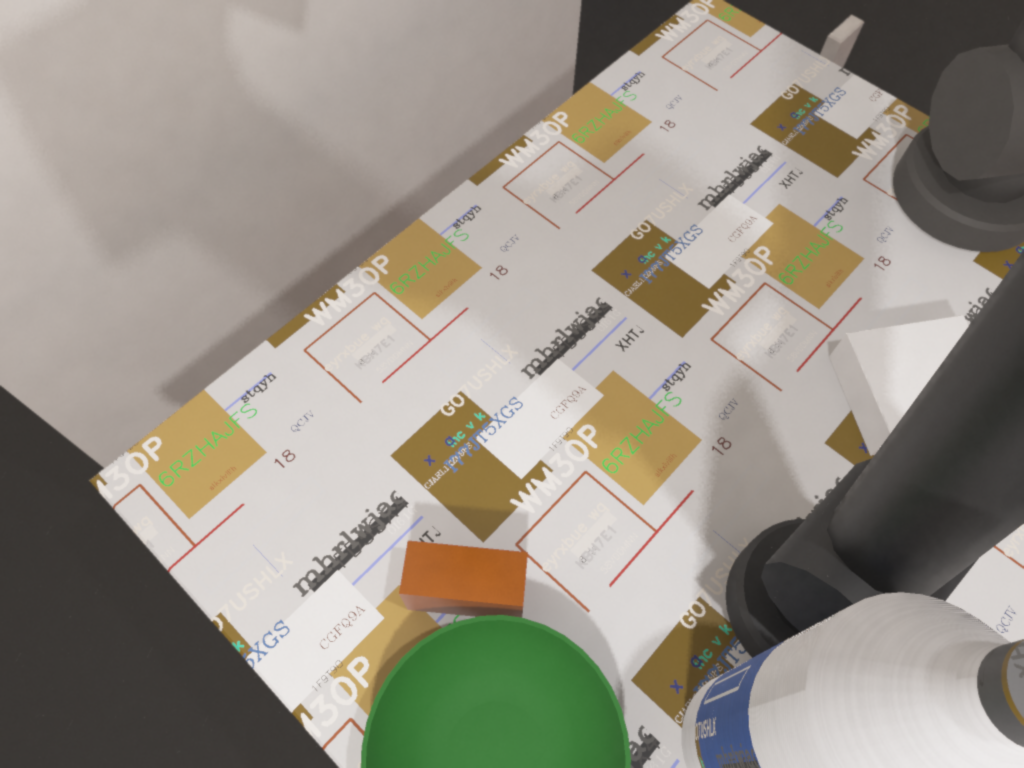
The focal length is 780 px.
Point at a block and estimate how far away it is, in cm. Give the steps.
Position in the image: (463, 580)
Edge pixels: (402, 574), (524, 586)
Span in the image = √((524 - 402)² + (586 - 574)²) = 123 px
Physical span ≈ 7.7 cm
Depth = focal length × physical span / span in the image = 780 × 7.7 / 123 = 48.8 cm
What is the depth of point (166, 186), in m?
0.674
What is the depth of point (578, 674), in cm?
48.4
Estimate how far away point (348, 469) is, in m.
0.576
